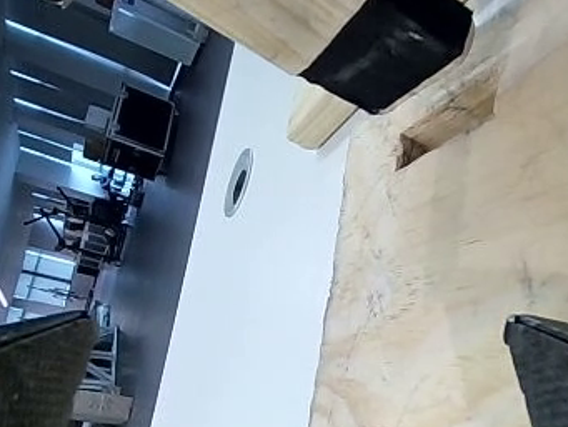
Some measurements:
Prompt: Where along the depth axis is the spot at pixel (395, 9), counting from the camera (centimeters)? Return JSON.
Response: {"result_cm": 11.6}

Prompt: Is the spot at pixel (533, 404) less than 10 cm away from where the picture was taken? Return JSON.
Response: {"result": true}

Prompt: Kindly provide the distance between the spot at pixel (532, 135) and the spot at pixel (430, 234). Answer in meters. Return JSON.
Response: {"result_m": 0.037}

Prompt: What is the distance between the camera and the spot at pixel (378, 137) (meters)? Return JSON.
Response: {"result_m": 0.187}

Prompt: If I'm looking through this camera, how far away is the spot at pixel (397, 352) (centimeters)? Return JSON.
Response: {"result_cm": 13.8}

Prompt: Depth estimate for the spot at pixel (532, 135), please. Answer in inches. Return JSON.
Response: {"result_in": 4.7}

